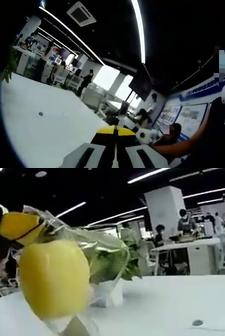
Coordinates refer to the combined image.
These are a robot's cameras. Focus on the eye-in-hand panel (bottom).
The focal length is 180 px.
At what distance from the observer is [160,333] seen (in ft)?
1.641

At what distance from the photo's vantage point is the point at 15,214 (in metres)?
0.167

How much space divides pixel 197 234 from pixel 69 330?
4.232m

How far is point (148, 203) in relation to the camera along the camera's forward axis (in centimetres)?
590.6

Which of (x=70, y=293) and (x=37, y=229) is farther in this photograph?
(x=37, y=229)

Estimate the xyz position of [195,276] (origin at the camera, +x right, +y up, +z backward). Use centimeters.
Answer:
(51.8, -13.8, -102.0)

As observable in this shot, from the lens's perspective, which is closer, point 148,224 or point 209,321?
point 209,321

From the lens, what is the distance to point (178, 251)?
369.4 centimetres

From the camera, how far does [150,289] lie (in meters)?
0.976

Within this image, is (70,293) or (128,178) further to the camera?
(128,178)

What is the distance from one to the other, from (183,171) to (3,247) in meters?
5.449

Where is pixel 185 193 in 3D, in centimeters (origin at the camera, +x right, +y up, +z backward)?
(279.9, 222.3, -609.2)

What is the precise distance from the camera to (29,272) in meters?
0.138

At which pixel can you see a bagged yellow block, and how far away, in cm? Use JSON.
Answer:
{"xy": [54, 278], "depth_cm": 13.5}

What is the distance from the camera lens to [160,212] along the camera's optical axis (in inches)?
224.23

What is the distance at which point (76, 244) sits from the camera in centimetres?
15.7

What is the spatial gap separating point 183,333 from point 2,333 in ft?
2.455

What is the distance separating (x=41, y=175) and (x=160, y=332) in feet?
12.302
